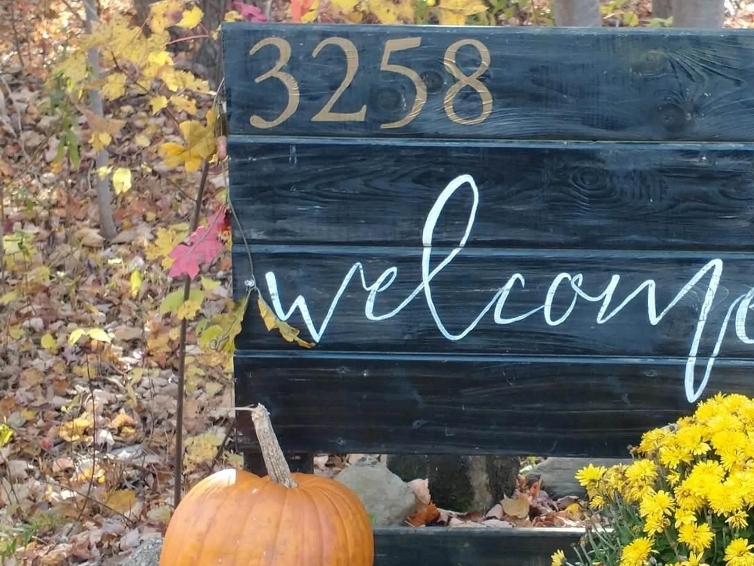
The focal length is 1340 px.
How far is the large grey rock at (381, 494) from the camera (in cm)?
409.8
